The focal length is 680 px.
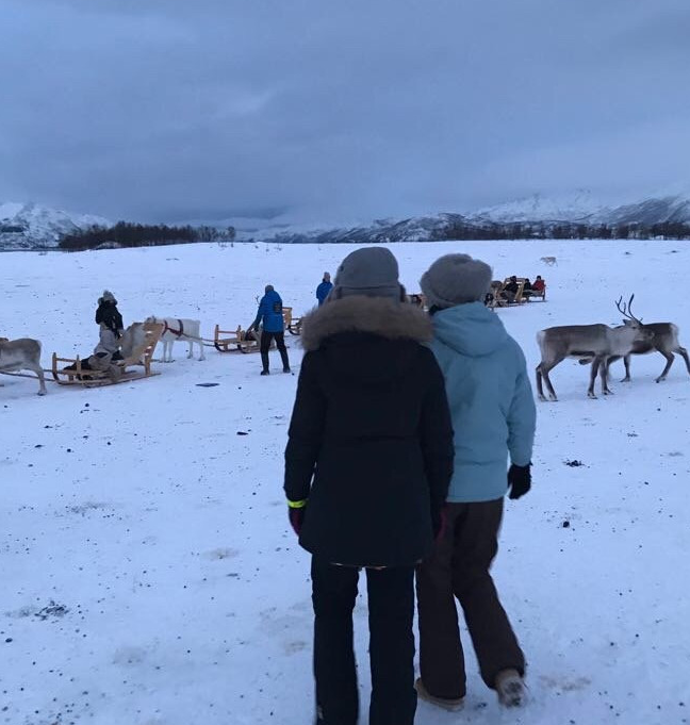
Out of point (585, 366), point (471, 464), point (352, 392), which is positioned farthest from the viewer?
point (585, 366)

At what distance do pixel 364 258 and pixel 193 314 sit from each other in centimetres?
1873

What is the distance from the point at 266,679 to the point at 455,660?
0.90 m

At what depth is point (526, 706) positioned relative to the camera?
2.87 m

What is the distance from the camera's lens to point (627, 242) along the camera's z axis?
4525 cm

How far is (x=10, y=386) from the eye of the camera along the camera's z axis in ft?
39.2

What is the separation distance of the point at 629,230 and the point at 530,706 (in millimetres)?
85212

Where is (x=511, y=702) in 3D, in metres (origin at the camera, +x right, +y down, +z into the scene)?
(0.70, 1.43, 2.84)

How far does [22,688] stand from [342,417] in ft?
6.83

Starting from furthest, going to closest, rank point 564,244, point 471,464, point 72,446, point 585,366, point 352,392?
point 564,244 > point 585,366 > point 72,446 > point 471,464 > point 352,392

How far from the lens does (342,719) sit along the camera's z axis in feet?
8.53

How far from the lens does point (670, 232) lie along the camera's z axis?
7562 centimetres

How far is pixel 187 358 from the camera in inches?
600

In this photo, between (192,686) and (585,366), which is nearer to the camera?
(192,686)

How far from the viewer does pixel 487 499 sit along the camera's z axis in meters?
2.79

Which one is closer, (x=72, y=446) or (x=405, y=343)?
(x=405, y=343)

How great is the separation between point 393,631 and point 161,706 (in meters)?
1.19

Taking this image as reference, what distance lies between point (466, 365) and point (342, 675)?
1.30 metres

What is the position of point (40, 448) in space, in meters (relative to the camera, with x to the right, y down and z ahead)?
(-3.43, 0.98, 7.64)

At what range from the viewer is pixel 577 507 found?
5.32 meters

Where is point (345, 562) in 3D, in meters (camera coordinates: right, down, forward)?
(0.00, 0.70, 2.38)

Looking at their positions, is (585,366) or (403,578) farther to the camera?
(585,366)

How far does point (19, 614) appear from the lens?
376 cm
